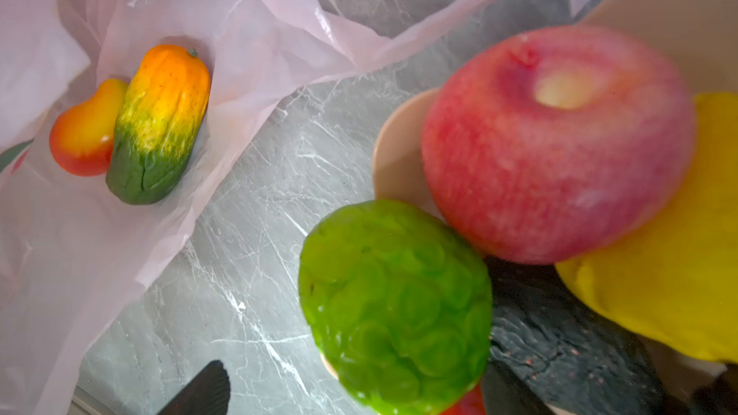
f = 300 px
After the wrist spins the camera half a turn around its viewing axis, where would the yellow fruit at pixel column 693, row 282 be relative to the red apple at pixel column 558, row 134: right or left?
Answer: left
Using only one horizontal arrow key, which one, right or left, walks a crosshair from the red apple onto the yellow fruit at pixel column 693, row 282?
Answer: right
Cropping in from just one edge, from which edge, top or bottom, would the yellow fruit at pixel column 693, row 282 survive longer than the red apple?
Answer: top
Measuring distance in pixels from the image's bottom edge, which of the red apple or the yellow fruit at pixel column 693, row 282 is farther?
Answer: the red apple
